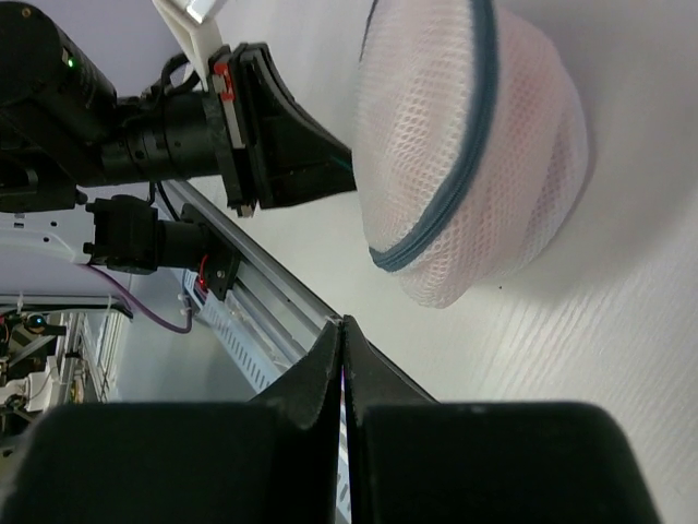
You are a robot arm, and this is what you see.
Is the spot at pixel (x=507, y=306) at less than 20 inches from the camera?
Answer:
Yep
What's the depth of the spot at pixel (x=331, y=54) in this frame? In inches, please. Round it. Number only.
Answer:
16
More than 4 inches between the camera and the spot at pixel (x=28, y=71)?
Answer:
Yep
